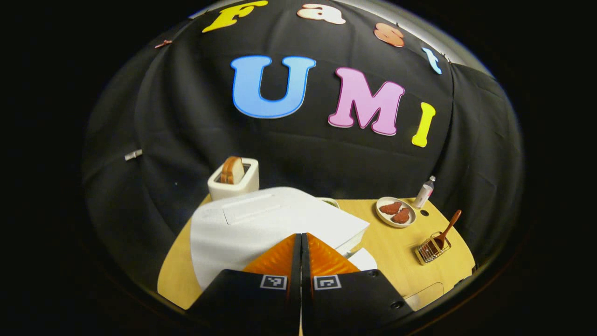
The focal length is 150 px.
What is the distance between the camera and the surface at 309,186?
About 27 inches
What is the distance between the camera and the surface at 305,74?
About 17 inches
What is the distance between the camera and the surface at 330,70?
About 17 inches
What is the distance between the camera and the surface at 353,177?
About 27 inches
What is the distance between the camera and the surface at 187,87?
About 14 inches
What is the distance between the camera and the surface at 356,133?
About 23 inches
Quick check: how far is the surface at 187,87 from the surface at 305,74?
About 18 inches
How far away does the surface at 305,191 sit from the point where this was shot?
About 27 inches
